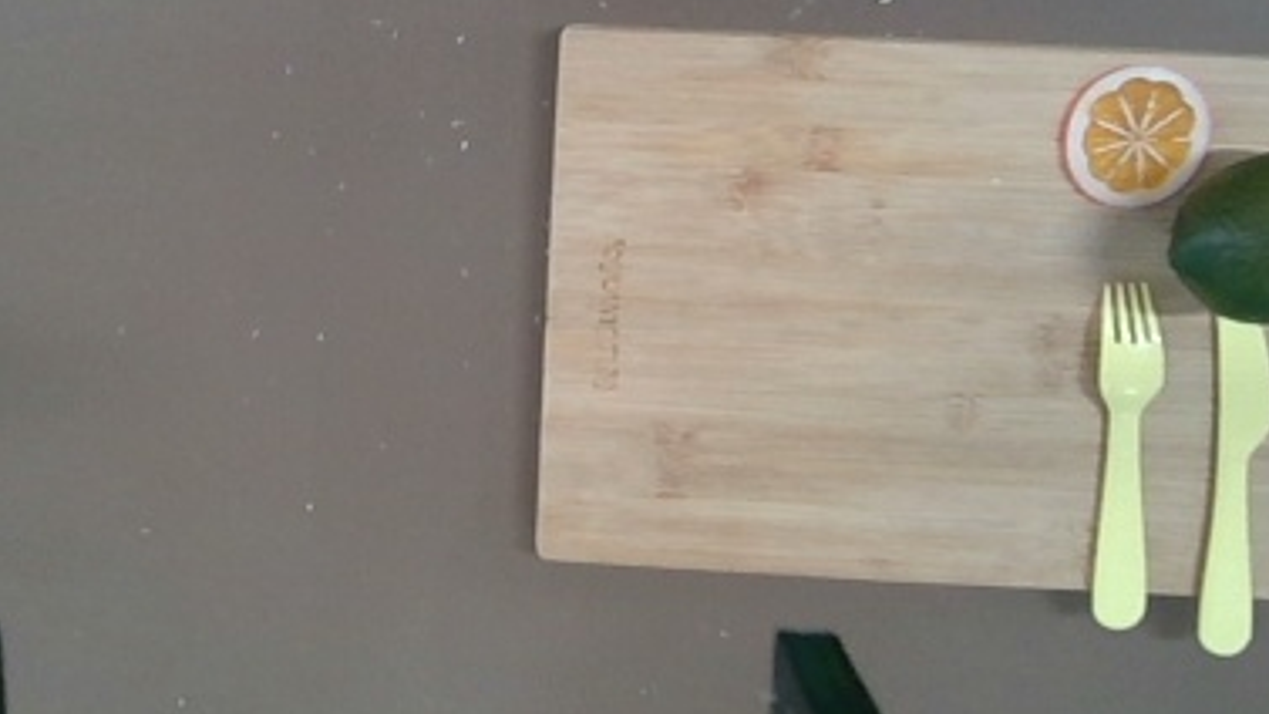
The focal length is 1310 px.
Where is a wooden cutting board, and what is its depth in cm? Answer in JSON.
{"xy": [853, 331], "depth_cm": 54.6}
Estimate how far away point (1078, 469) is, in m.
0.554
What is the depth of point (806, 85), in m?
0.525
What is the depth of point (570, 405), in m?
0.563
